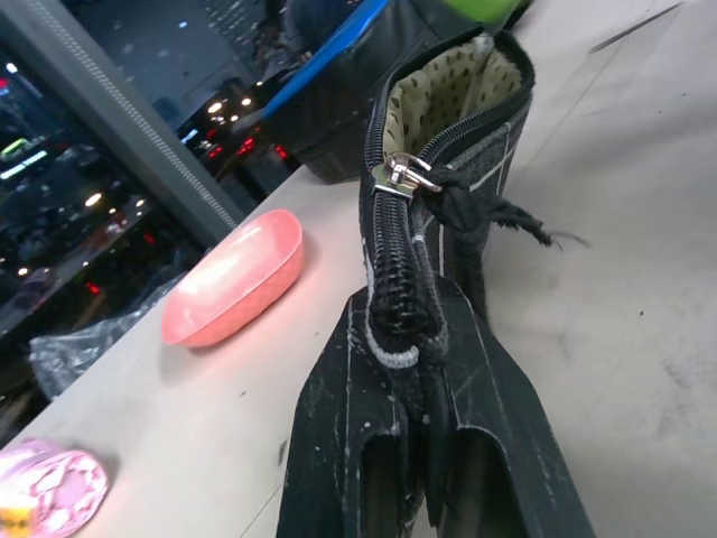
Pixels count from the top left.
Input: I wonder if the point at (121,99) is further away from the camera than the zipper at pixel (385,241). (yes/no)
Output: Yes.
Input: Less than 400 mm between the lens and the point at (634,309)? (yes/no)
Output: Yes.
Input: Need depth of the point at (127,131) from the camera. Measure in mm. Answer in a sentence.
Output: Seen from the camera, the point at (127,131) lies at a depth of 705 mm.
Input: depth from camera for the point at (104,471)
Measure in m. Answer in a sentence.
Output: The point at (104,471) lies at roughly 0.333 m from the camera.
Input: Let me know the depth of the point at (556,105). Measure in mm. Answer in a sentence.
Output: The point at (556,105) is at a depth of 343 mm.
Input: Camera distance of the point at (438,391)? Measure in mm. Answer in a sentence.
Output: The point at (438,391) lies at roughly 61 mm from the camera.
